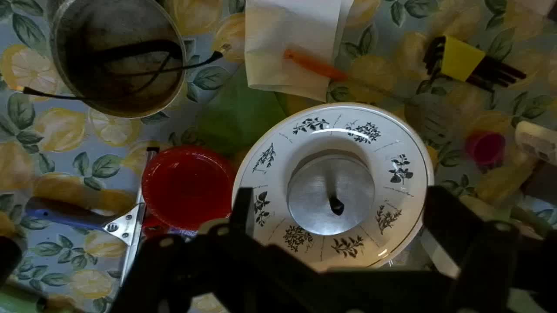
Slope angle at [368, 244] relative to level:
46°
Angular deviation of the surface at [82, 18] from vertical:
9°
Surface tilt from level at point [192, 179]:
5°
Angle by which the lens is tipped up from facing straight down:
23°
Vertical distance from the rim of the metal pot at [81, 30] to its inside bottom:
51 millimeters
